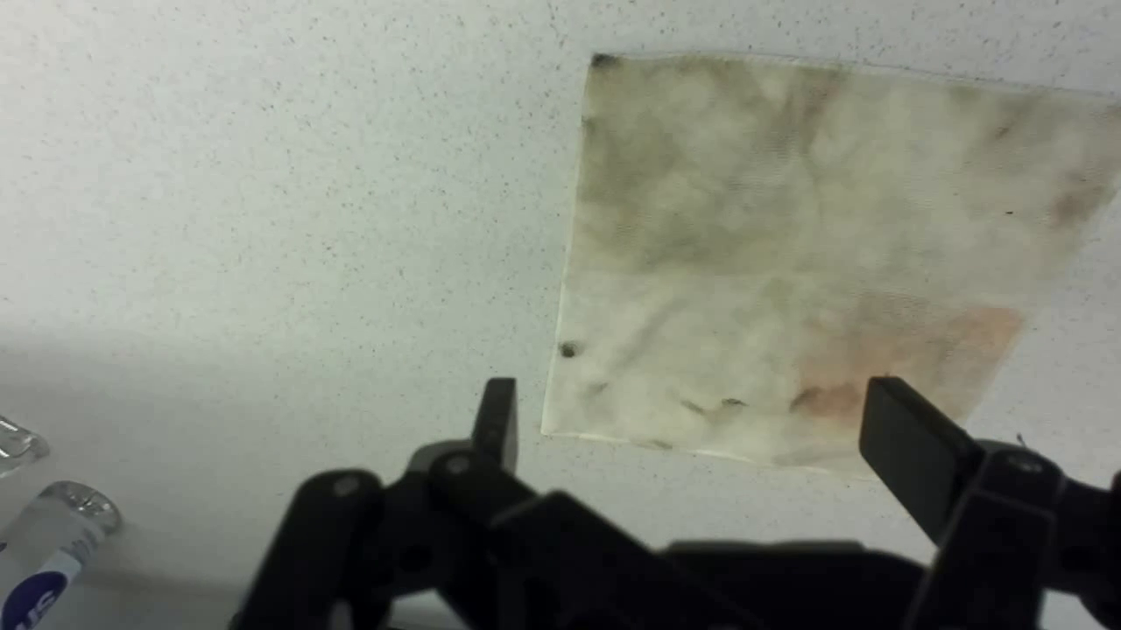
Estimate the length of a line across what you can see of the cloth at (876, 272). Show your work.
Actual size ≈ 28.8 cm
Opposite edges: (571, 235), (1048, 294)
Apparent size = √((1048 − 571)² + (294 − 235)²) = 481 px
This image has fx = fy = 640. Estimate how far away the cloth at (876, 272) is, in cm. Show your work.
Depth = focal length × actual size / apparent size = 640 × 28.8 / 481 = 38.3 cm
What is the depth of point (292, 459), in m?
0.55
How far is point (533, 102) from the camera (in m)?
0.36
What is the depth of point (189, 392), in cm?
52.3
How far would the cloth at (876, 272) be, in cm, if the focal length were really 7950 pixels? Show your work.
Depth = focal length × actual size / apparent size = 7950 × 28.8 / 481 = 476.0 cm
